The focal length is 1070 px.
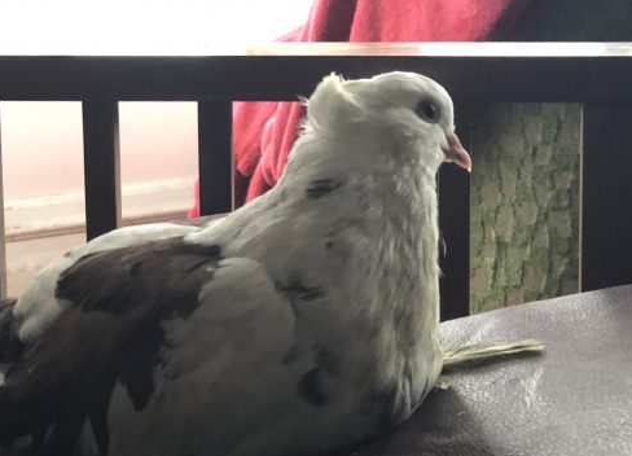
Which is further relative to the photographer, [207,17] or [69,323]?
[207,17]

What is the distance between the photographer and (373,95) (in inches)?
21.0

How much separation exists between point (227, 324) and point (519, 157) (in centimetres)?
52

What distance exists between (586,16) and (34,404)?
2.17 feet

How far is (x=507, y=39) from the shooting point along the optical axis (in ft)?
3.18

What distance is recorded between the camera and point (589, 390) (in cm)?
60

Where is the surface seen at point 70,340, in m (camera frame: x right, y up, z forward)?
(-0.12, -0.05, 0.51)

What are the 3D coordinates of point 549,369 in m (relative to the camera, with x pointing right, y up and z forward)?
(0.14, -0.08, 0.63)

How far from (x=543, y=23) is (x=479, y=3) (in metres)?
0.06

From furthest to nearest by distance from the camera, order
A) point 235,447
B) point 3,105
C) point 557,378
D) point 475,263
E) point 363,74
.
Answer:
point 3,105 > point 475,263 > point 363,74 > point 557,378 > point 235,447

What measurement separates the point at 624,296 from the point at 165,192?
43.2 inches

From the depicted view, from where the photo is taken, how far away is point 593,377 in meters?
0.61

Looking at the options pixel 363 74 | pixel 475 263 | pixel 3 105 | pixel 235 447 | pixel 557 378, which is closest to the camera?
pixel 235 447

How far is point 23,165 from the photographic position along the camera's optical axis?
65.2 inches

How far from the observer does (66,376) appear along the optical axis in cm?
50

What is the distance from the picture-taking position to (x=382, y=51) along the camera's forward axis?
750 millimetres

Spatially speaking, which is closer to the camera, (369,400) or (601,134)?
(369,400)

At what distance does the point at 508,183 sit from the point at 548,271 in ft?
0.28

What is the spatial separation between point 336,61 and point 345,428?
11.8 inches

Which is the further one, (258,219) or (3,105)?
(3,105)

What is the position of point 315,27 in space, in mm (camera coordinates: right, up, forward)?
(-1, 200, 1076)

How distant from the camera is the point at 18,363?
1.72 ft

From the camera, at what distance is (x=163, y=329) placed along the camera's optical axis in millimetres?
490
